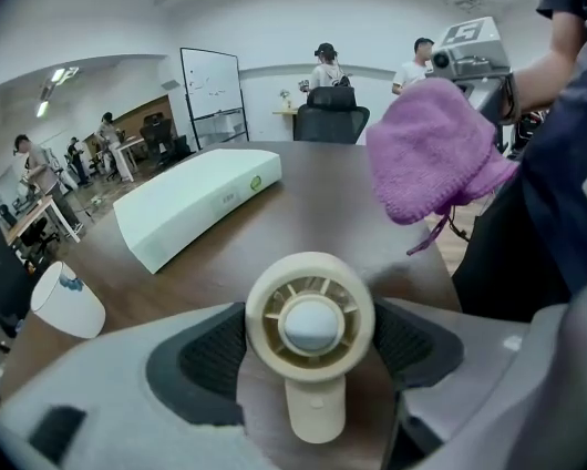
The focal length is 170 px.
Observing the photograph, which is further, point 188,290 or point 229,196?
point 229,196

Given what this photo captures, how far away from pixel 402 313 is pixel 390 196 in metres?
0.054

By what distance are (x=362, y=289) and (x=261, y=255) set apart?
6.75 inches

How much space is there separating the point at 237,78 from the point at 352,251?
10.836 ft

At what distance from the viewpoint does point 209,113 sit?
183.5 centimetres

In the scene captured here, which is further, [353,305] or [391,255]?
[391,255]

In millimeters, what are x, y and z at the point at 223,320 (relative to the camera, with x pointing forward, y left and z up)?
(68, 31, -38)

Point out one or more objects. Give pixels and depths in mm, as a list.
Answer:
- small cream hand-held fan (310, 329): 75 mm
- cloth (433, 152): 59 mm

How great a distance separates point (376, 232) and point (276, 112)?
273.5 cm

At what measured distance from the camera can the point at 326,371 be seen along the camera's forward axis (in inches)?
2.75

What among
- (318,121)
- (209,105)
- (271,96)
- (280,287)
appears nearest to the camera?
(280,287)

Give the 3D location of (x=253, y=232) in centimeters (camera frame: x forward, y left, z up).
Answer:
(26.4, 6.4, 0.4)

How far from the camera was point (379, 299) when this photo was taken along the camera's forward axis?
8.3 centimetres

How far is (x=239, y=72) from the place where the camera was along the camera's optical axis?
2.052 m

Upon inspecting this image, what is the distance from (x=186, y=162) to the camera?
378 mm

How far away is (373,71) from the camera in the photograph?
5.488 feet

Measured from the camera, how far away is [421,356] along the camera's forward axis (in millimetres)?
46

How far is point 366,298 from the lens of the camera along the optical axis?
0.076 m
